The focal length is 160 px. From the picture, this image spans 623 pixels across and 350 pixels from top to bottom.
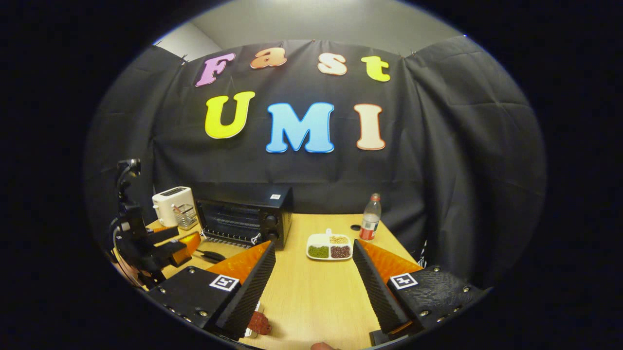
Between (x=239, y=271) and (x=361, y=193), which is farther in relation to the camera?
(x=361, y=193)

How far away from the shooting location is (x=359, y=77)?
0.718 meters

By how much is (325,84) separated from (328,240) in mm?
867

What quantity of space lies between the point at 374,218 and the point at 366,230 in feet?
0.172

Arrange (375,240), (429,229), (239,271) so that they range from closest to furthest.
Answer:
(239,271)
(375,240)
(429,229)

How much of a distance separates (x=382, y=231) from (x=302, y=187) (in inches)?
17.65

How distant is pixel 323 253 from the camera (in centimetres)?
43.4

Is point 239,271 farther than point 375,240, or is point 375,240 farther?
point 375,240

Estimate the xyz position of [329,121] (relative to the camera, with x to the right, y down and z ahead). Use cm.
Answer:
(8.8, -32.9, 75.0)

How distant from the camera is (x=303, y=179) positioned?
78.1cm

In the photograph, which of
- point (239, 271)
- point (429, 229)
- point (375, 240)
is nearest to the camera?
point (239, 271)

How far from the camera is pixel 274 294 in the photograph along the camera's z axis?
0.262 metres

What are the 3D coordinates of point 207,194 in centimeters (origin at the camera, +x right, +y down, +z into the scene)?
(-38.3, 6.5, 47.2)

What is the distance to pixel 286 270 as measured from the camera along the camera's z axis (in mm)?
361

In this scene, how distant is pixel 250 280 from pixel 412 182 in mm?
924

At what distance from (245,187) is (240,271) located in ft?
1.881

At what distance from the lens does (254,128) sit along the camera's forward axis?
29.14 inches

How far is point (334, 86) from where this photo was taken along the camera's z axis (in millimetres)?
725

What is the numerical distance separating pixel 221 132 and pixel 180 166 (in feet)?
1.275

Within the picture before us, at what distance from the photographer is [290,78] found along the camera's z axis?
0.710 meters

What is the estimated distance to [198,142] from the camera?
0.719 m

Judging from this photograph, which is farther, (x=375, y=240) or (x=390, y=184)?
(x=390, y=184)

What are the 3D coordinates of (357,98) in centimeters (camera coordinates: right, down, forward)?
(25.0, -50.1, 73.4)
